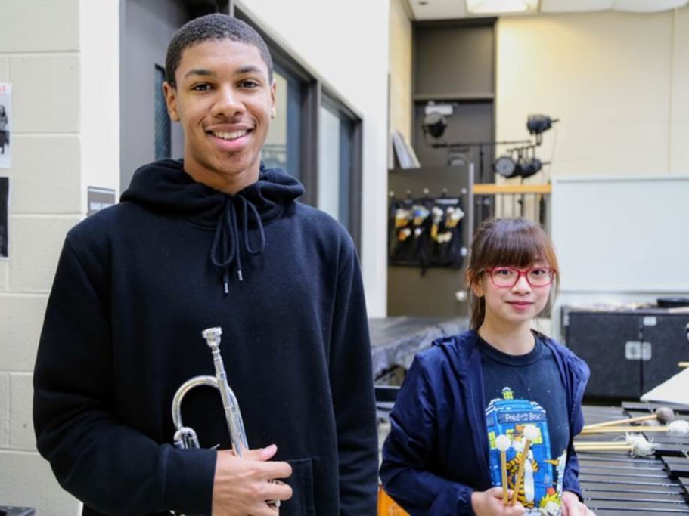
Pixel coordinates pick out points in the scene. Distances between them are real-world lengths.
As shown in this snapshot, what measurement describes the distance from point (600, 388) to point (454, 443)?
440cm

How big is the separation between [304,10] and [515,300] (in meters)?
2.76

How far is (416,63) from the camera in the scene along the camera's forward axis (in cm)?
917

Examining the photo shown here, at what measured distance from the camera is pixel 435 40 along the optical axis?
9141 mm

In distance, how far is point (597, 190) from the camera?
18.9 ft

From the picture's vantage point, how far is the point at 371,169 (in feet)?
18.6

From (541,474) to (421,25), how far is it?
8.56m

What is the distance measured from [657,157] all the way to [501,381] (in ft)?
27.0

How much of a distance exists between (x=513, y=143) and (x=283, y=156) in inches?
206

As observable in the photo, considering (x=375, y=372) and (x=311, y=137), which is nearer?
(x=375, y=372)

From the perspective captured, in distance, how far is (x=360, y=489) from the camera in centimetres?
107

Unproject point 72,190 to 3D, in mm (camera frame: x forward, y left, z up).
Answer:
(1589, 634, 159)

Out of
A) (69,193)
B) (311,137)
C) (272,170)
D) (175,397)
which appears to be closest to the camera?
(175,397)

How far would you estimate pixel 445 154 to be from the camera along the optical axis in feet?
30.0

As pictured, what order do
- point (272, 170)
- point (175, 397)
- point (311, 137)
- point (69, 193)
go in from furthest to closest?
point (311, 137), point (69, 193), point (272, 170), point (175, 397)

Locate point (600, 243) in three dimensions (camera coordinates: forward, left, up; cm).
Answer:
(578, -219, 12)

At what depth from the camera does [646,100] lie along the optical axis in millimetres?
8633

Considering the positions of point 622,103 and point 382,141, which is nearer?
point 382,141

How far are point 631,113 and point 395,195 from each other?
4199 millimetres

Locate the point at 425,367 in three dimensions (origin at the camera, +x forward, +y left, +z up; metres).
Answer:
(1.48, -0.18, -0.24)

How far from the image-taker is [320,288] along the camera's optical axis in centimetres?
104

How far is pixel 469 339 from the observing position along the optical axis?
4.93ft

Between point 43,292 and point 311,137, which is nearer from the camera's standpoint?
point 43,292
